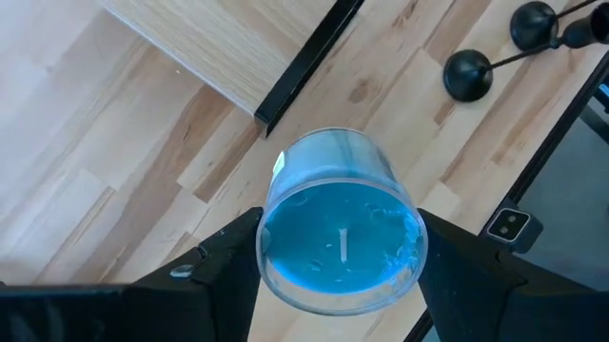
<question>Camera-to-point at <467, 95> range (inches)? Number only.</question>
<answer>15.7</answer>
<question>Could you work out the distance between the point at <251, 174> and the point at <68, 16> (inches)? Number only.</question>
<answer>10.4</answer>
<question>How far does the blue candle lie from the point of view of this shot (inches)? Number only.</question>
<answer>3.6</answer>
